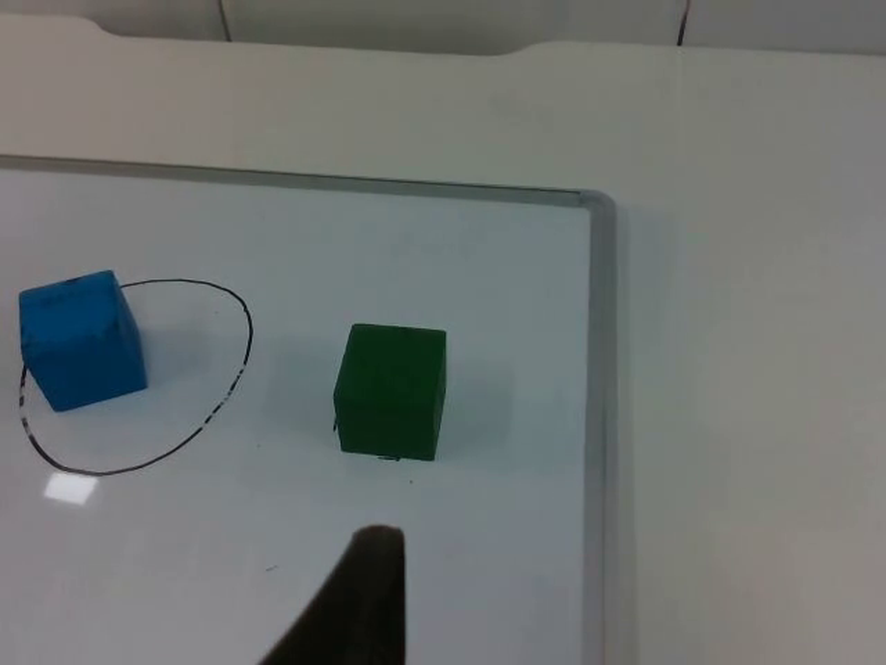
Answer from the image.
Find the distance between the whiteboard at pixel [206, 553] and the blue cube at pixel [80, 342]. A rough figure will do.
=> ~12 centimeters
